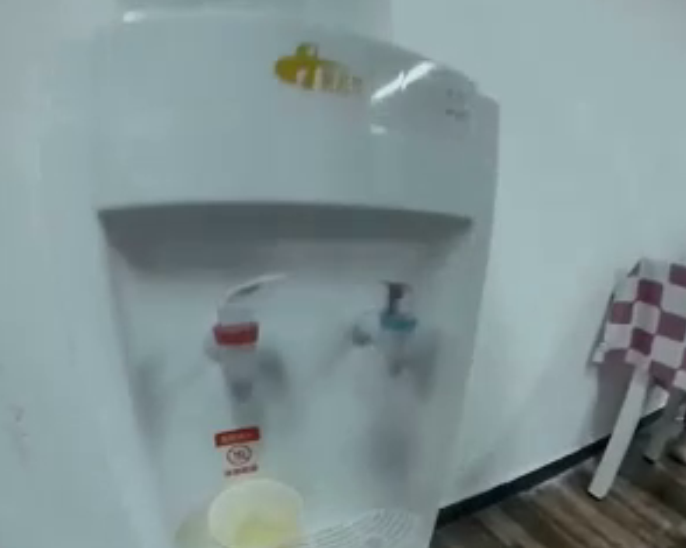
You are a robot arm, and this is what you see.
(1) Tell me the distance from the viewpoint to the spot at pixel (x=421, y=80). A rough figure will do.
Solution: 22 cm or so.
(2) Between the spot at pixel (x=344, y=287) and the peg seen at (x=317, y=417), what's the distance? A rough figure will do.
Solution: There isn't a peg in this view.
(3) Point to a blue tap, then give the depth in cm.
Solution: (x=390, y=320), 23 cm
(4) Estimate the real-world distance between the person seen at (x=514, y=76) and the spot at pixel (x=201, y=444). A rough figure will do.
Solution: There isn't a person in this view.
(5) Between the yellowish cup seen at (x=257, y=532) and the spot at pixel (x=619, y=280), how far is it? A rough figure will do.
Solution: Roughly 110 cm.
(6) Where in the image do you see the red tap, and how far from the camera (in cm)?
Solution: (x=239, y=353), 18 cm
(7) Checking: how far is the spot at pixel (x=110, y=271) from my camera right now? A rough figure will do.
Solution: Its depth is about 16 cm.
